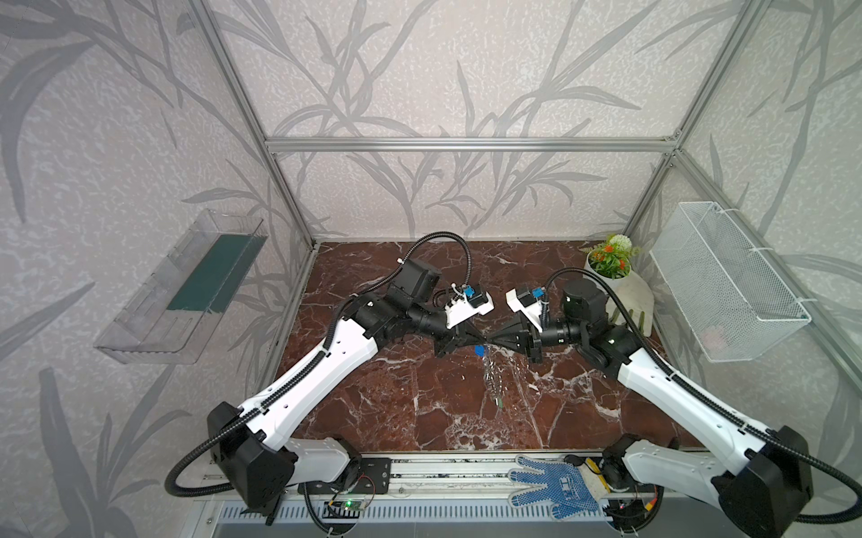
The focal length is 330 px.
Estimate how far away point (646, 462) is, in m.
0.594
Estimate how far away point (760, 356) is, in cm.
71.0
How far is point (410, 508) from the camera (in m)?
0.717
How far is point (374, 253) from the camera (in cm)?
120.8
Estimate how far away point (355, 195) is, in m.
1.131
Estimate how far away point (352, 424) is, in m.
0.830
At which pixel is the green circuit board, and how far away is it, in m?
(351, 504), 0.717 m
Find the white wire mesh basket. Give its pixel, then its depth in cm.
(736, 302), 64.6 cm
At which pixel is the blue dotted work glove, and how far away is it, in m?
(580, 490), 0.718 m
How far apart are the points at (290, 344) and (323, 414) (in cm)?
24.2
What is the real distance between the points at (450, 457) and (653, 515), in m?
0.443
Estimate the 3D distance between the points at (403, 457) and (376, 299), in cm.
47.7
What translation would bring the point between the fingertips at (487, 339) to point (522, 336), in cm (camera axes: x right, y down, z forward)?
6.1, -1.3, -3.9
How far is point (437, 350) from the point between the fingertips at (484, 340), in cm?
10.7
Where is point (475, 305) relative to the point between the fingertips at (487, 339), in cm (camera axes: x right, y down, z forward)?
-3.0, -7.8, -8.1
